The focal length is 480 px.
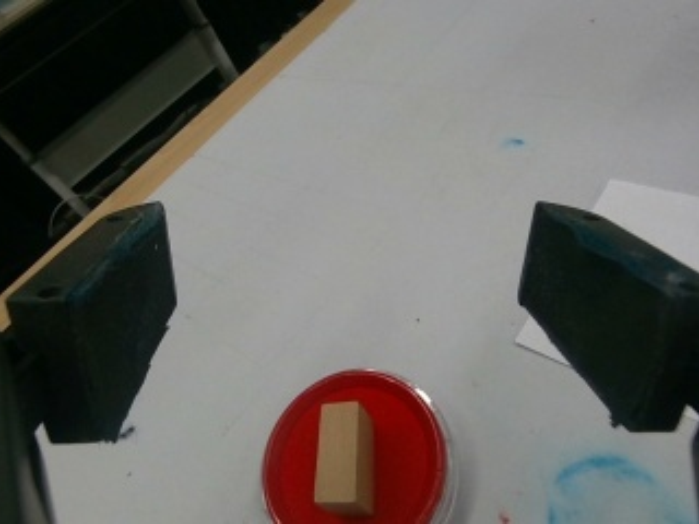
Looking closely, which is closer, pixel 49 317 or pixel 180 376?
pixel 49 317

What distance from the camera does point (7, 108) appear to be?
1.343 meters

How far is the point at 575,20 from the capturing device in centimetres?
35.2

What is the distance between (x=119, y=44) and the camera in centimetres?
152.3

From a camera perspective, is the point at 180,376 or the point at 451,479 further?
the point at 180,376

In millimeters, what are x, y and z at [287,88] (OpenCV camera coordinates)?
(-59, -164, 445)

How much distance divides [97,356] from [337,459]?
115 mm

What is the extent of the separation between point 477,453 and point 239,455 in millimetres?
108

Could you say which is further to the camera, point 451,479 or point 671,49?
point 671,49

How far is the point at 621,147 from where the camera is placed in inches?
10.28

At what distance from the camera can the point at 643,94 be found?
28.0 cm

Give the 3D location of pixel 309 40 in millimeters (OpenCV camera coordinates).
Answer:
(-46, -247, 525)

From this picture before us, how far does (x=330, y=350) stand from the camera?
0.242m

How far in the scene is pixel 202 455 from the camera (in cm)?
22.7

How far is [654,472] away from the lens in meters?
0.167

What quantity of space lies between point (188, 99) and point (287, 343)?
1739mm

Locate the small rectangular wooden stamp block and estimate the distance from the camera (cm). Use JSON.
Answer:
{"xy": [346, 457], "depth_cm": 16.5}

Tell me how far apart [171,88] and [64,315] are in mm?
1863
